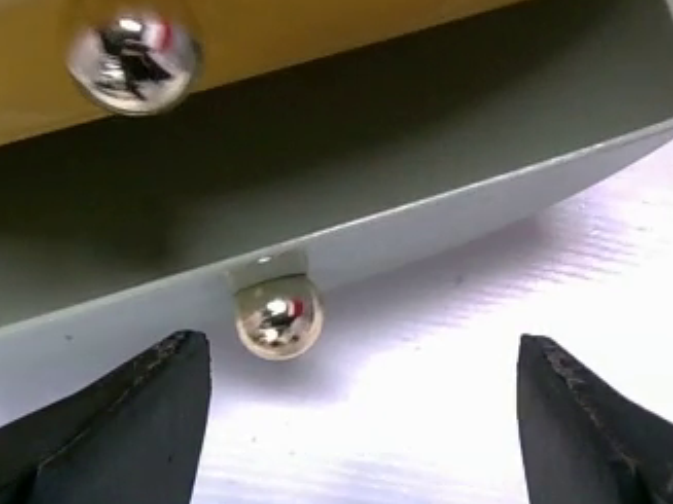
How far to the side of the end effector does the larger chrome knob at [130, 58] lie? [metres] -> Maybe 0.04 m left.
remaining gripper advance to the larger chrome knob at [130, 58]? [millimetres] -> 23 mm.
